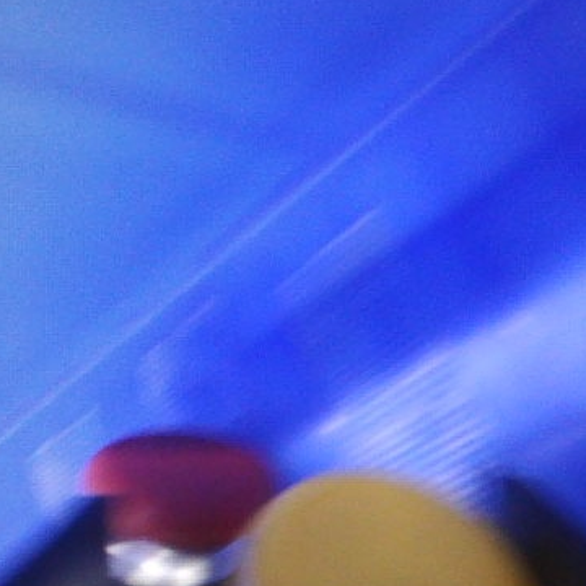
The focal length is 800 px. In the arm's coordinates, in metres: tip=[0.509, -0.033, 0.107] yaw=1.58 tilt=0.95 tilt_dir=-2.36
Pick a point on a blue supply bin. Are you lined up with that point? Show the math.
Blue supply bin: at (443, 222)
Where the gripper would land if it went straight down: (308, 546)
Error right in the picture ≈ 0.006 m
Error up in the picture ≈ 0.058 m
Picture right, in the arm's axes = (cos(yaw), sin(yaw)) = (cos(1.58), sin(1.58)) = (-0.009, 1.000)
Picture up, in the arm's axes = (-sin(yaw), cos(yaw)) = (-1.000, -0.009)
Move = error right × picture right + error up × picture up = 0.006 × (-0.009, 1.000) + 0.058 × (-1.000, -0.009) = (-0.058, 0.005) m
Target = tip + move = (0.509, -0.033) + (-0.058, 0.005) = (0.451, -0.028) m
Length of the move = √((-0.058)² + 0.005²) = 0.058 m
Lined up (within 0.02 m)? 0.058 ≥ 0.02, so no
